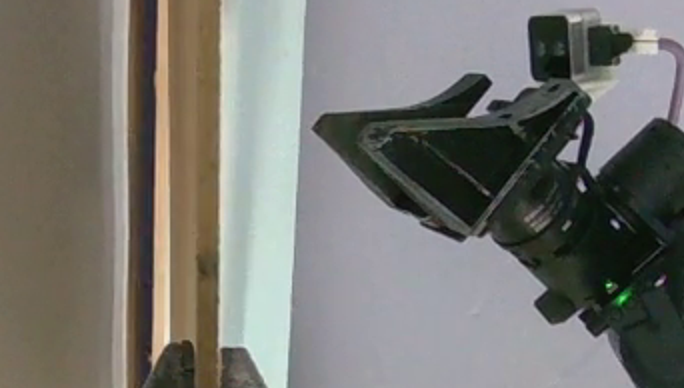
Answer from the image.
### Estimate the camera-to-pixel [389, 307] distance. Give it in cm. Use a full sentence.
In camera coordinates, pixel [389, 307] has a depth of 87.0cm.

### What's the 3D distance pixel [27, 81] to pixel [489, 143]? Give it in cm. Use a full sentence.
Pixel [27, 81] and pixel [489, 143] sit about 26.5cm from each other.

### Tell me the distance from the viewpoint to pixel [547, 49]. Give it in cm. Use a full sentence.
Looking through the camera, pixel [547, 49] is about 56.7cm away.

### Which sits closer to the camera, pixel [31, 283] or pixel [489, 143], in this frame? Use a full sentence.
Of pixel [31, 283] and pixel [489, 143], nearest the camera position is pixel [31, 283].

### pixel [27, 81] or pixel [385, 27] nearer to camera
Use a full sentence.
Between pixel [385, 27] and pixel [27, 81], the nearer to the camera turns out to be pixel [27, 81].

